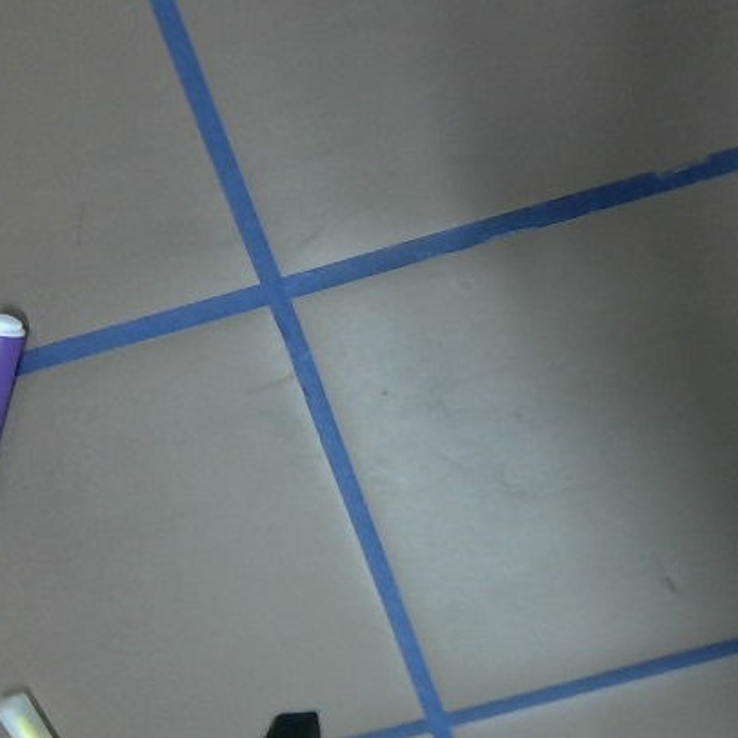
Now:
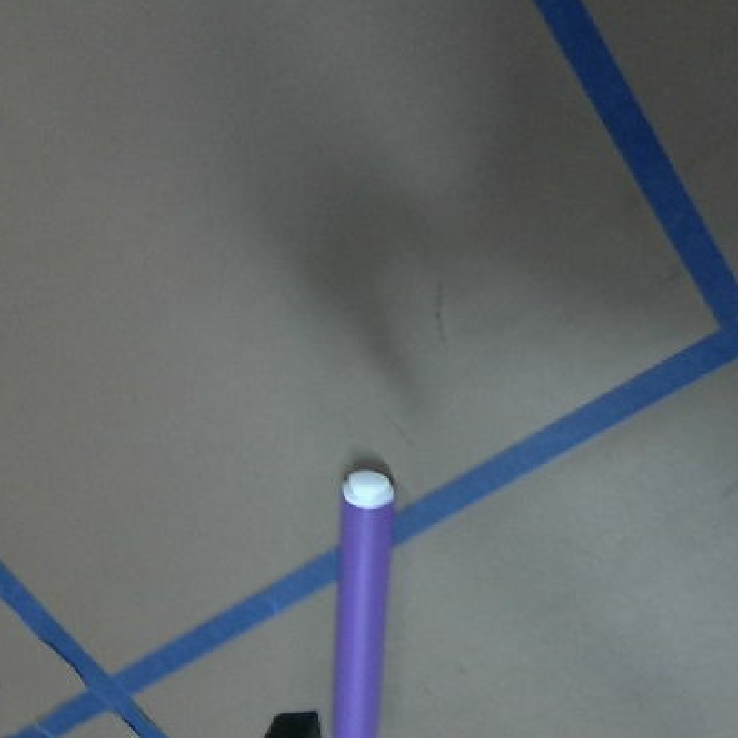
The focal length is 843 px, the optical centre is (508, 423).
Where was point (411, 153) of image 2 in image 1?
[81, 118]
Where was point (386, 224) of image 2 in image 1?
[56, 156]
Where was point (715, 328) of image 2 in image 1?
[256, 282]
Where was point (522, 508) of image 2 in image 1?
[114, 369]
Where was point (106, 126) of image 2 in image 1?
out of view
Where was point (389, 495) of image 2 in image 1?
[21, 333]
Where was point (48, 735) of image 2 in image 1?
out of view
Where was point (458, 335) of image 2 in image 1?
[91, 241]
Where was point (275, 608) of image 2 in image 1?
out of view
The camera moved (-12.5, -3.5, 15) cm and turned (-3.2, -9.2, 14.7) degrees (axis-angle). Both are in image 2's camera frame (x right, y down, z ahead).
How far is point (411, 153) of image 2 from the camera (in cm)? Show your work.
In image 1: (81, 118)
Lens distortion: small
Without the rotation = (81, 118) rotated by (3.2, 9.2, -14.7) degrees = (169, 184)
Shift in x = 169 - 411 = -242 px
Pixels from centre = 169 - 508 = -339 px
Depth = (focal length * move right - pixels from centre * move ahead) / shift = (843 * (-12.5) - (-339) * 15) / (-242) = (-10537.5 - (-5085)) / (-242) = -5452.5 / (-242) = 22.5 cm
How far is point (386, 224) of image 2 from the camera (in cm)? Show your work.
In image 1: (56, 156)
Lens distortion: small
Without the rotation = (56, 156) rotated by (3.2, 9.2, -14.7) degrees = (157, 226)
Shift in x = 157 - 386 = -229 px
Pixels from centre = 157 - 508 = -351 px
Depth = (focal length * move right - pixels from centre * move ahead) / shift = (843 * (-12.5) - (-351) * 15) / (-229) = (-10537.5 - (-5265)) / (-229) = -5272.5 / (-229) = 23.0 cm
